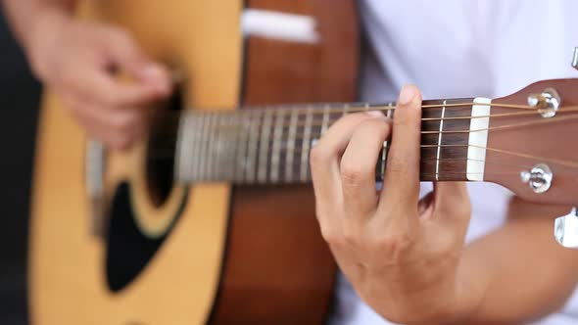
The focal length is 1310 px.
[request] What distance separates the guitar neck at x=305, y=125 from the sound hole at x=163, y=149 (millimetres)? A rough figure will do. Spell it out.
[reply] Two hundred nineteen millimetres
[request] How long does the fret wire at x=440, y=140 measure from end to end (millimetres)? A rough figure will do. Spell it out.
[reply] Forty-three millimetres
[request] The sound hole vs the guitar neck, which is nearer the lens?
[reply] The guitar neck
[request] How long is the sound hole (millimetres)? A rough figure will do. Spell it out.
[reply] Ninety-eight millimetres
